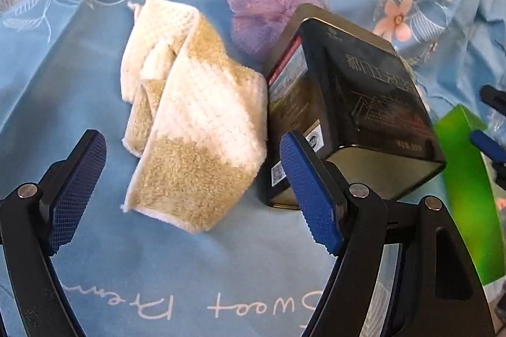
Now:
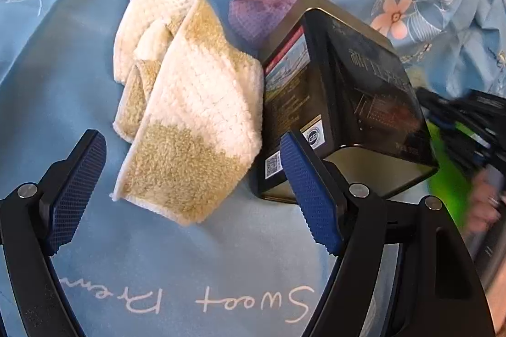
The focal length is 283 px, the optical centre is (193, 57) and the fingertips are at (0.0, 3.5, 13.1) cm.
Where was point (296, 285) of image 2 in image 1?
[309, 290]
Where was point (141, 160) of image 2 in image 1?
[149, 172]
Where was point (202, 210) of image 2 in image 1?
[210, 218]
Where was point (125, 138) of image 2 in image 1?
[134, 153]
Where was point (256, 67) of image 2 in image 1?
[259, 80]
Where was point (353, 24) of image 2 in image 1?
[351, 30]
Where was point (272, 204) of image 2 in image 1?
[281, 211]
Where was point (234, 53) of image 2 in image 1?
[236, 68]
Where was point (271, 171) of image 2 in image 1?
[276, 178]
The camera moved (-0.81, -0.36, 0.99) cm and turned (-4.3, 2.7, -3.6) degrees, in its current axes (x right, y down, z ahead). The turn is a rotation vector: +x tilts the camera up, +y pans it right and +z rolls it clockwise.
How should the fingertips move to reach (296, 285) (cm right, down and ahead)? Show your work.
In image 1: (309, 290)
Lens distortion: too large to triangulate
Estimated depth ≈ 13.9 cm
Right of the camera ≈ 7.1 cm
Down from the camera ≈ 15.8 cm
Offset = (right, down, depth) - fingertips = (7.1, 15.8, 13.9) - (0.0, 3.5, 13.1) = (7.1, 12.3, 0.8) cm
Between the fingers? no
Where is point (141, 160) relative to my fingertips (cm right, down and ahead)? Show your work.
In image 1: (149, 172)
Lens distortion: too large to triangulate
Estimated depth ≈ 15.3 cm
Right of the camera ≈ -3.0 cm
Down from the camera ≈ 5.9 cm
Offset = (right, down, depth) - fingertips = (-3.0, 5.9, 15.3) - (0.0, 3.5, 13.1) = (-3.0, 2.4, 2.2) cm
Between the fingers? no
